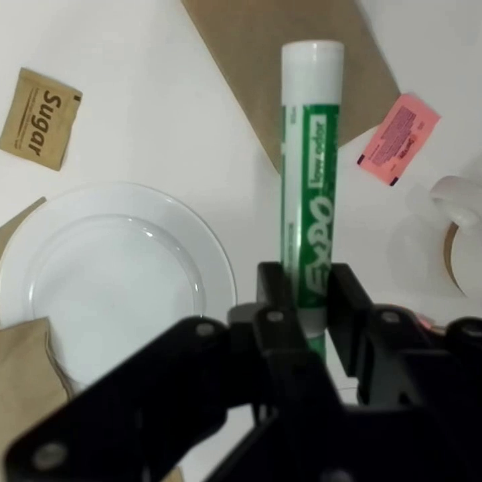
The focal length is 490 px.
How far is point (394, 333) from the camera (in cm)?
12.0
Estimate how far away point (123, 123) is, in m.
0.364
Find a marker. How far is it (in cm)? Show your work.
Pixel: (310, 167)
Edges: (281, 200), (335, 200)
Apparent size = 335 - 281 = 54 px
Real size ≈ 1.7 cm
Depth = focal length × real size / apparent size = 490 × 1.7 / 54 = 15.4 cm
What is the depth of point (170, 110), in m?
0.362
